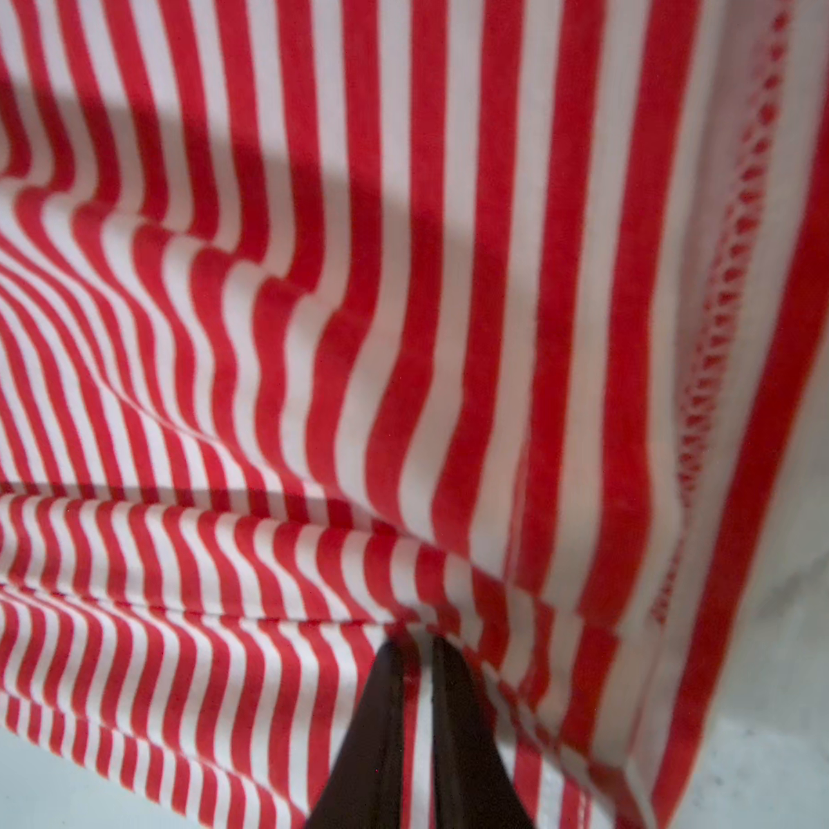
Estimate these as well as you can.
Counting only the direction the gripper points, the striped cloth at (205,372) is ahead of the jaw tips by 1.4 cm.
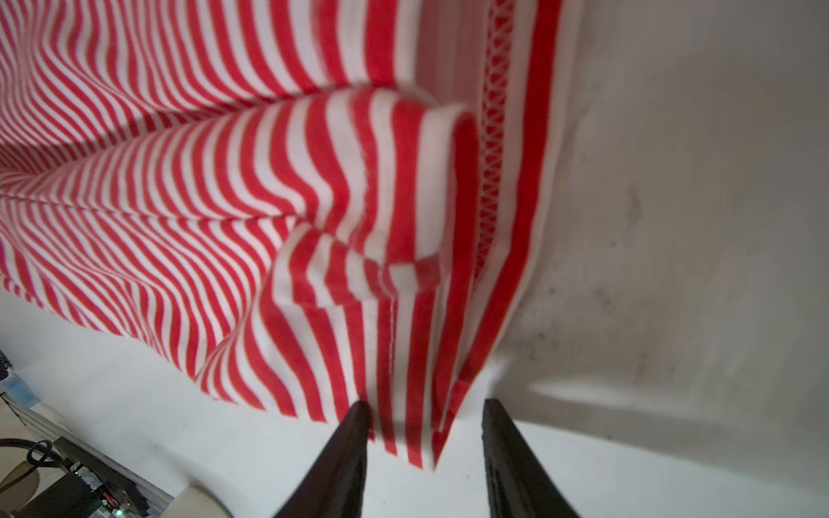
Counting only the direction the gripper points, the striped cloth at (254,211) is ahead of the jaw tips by 2.2 cm.
